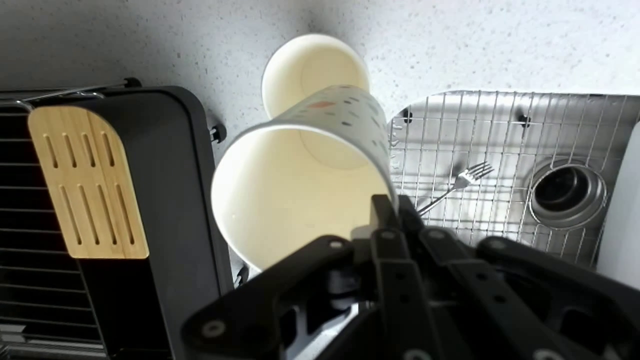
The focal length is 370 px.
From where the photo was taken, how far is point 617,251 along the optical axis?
23.52 inches

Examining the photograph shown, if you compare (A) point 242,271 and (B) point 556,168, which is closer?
(A) point 242,271

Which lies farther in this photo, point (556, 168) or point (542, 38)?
point (556, 168)

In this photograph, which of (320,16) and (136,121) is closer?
(136,121)

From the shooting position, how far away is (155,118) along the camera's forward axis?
0.938ft

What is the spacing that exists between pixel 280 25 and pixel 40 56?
28.1 cm

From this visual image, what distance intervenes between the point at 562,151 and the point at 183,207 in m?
0.606

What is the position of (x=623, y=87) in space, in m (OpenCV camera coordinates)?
(0.297, -0.093, 0.362)

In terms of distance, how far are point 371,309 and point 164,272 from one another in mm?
237

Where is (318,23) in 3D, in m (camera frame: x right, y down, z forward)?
(-0.004, -0.161, 0.372)

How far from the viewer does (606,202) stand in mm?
637

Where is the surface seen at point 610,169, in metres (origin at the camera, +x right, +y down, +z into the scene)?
(0.486, -0.020, 0.620)

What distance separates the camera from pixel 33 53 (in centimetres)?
41.7

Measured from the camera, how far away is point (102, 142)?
0.236 m

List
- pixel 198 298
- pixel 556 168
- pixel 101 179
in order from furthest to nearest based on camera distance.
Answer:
pixel 556 168
pixel 198 298
pixel 101 179

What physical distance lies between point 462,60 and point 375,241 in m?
0.310

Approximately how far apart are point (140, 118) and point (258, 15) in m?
0.178

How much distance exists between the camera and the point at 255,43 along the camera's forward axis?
386 millimetres

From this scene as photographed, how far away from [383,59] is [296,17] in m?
0.099

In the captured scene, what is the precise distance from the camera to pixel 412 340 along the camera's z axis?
73mm

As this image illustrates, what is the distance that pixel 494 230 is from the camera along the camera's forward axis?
0.680 m

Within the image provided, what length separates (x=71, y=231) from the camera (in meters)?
0.261

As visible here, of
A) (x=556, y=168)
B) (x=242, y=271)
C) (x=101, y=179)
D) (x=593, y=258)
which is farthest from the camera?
(x=593, y=258)
